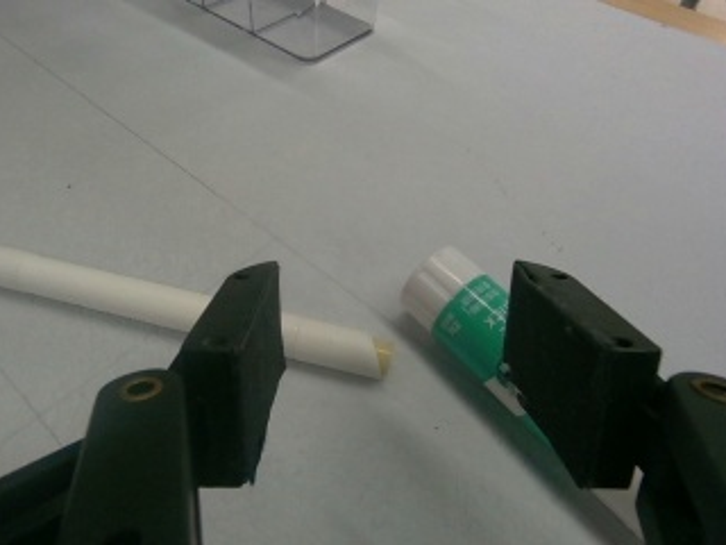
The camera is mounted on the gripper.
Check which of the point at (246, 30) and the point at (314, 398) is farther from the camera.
The point at (246, 30) is further.
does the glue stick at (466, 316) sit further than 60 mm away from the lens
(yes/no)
yes
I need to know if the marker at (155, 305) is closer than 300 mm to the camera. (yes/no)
yes
